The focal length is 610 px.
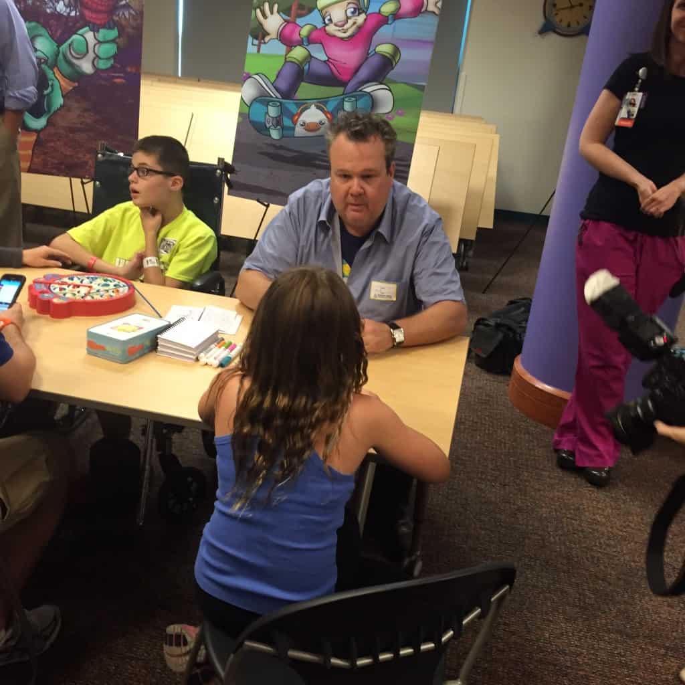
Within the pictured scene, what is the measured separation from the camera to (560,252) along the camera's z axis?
256cm

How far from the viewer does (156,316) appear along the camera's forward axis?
1723 millimetres

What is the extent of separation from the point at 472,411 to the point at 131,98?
8.06ft

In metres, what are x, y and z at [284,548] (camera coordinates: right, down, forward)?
(-0.09, 0.33, 0.98)

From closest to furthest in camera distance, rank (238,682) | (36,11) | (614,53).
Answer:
(238,682) < (614,53) < (36,11)

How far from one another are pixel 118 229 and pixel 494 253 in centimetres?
433

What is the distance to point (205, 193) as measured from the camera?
98.9 inches

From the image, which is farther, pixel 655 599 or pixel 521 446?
pixel 521 446

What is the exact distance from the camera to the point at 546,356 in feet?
8.85

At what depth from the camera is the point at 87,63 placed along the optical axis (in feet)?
10.8

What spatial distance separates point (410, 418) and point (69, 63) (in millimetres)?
3065

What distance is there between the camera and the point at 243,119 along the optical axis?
9.95 ft

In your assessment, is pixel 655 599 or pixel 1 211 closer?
pixel 655 599

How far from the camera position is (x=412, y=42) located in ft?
8.87

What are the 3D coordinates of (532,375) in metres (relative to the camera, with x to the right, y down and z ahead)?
(0.88, 0.15, 2.81)

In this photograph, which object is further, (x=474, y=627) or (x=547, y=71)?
(x=547, y=71)

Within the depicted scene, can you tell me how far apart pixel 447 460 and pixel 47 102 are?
3.21 m

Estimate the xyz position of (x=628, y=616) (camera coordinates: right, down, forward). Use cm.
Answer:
(84, 81, 181)

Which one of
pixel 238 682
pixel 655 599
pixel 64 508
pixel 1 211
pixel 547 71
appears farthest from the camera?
pixel 547 71

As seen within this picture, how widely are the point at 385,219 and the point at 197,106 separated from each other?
3.36 metres

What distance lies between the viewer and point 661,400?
942 millimetres

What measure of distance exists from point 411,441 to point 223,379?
355mm

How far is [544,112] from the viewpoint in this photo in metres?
6.94
